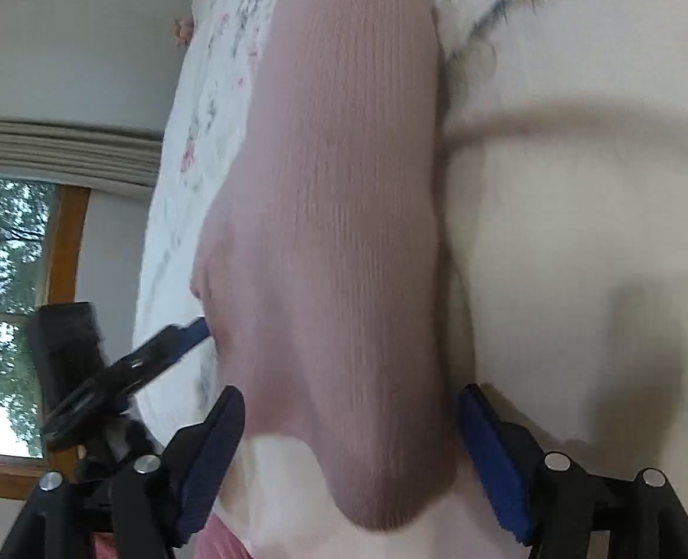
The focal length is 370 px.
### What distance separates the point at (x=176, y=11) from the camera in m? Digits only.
1.492

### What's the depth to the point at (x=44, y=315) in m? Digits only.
0.209

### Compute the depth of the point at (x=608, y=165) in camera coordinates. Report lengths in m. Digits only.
0.088

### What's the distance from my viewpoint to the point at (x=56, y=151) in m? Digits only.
1.117

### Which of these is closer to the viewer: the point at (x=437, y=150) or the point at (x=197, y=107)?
point at (x=437, y=150)

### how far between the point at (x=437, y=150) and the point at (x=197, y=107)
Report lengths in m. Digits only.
0.807

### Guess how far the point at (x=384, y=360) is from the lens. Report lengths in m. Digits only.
0.121

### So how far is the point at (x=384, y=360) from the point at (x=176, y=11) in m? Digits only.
2.292

